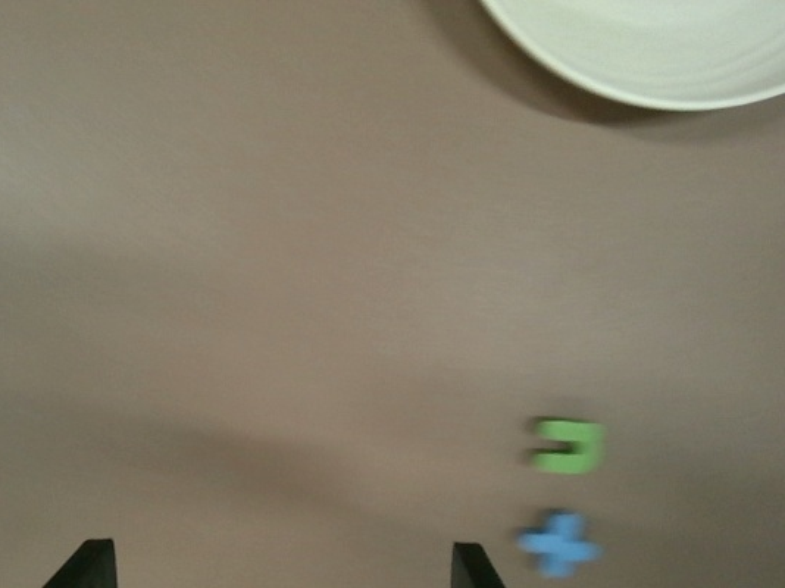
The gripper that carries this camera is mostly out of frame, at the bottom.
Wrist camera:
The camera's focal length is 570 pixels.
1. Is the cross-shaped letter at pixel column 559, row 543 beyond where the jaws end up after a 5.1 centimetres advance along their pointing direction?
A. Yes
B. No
A. Yes
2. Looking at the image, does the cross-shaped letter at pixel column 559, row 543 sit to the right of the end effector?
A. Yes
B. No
A. Yes
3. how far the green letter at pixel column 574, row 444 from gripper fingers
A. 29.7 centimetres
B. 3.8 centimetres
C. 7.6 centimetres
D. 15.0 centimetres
D. 15.0 centimetres
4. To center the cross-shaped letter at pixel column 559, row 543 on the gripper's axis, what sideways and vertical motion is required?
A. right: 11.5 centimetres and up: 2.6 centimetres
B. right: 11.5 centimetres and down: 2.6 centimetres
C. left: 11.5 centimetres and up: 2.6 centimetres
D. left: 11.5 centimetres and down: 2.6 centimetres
B. right: 11.5 centimetres and down: 2.6 centimetres
